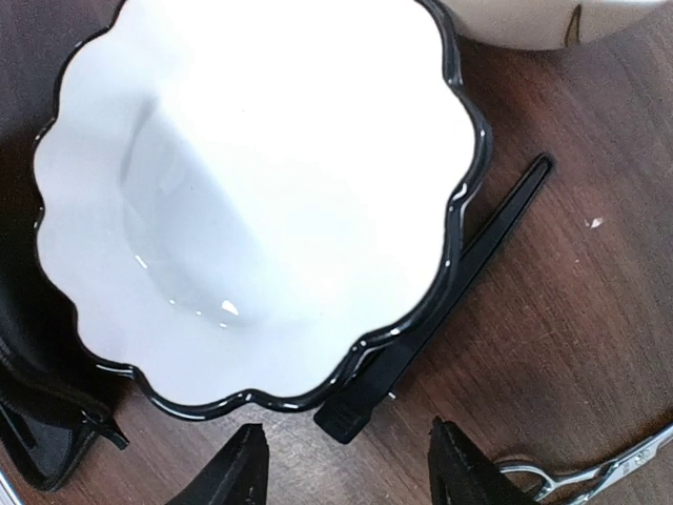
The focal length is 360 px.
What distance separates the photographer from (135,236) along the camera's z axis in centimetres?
11.9

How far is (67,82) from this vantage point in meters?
0.088

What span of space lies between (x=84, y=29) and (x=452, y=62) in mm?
204

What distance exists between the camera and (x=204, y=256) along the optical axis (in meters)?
0.118

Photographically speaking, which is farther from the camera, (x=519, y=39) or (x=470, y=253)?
(x=470, y=253)

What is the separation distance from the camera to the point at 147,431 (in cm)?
13.1

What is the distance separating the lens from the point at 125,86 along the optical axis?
0.338 ft

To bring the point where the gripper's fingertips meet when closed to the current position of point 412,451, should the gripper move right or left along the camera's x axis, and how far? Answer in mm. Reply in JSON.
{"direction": "right", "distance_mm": 25}

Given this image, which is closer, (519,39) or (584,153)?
(519,39)

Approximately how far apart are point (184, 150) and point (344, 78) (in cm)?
6.4

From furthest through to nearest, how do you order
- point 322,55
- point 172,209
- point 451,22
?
point 172,209, point 322,55, point 451,22

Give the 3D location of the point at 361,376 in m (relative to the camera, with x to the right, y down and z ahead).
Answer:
(0.006, 0.037, 0.101)

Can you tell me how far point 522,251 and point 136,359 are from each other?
12.6cm

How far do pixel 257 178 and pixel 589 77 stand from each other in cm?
13.5

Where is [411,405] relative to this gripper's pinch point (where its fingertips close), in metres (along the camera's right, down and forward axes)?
(0.023, 0.000, 0.024)

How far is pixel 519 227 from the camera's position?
0.112 metres

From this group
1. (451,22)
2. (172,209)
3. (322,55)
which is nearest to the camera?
(451,22)

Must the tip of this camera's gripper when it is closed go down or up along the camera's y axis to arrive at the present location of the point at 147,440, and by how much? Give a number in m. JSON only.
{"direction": "down", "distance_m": 0.033}

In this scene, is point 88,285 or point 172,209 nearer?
point 88,285

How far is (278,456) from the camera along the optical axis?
0.123 m

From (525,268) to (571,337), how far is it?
0.107 feet

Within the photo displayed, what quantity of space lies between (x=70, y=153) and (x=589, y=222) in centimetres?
18.6

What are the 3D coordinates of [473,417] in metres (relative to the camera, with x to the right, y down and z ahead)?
(0.048, 0.060, 0.113)

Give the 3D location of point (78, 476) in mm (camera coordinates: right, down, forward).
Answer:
(-155, 133, 140)

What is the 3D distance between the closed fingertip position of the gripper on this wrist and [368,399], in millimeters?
14

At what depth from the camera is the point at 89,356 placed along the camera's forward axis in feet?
0.278

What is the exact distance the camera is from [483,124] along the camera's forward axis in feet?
0.233
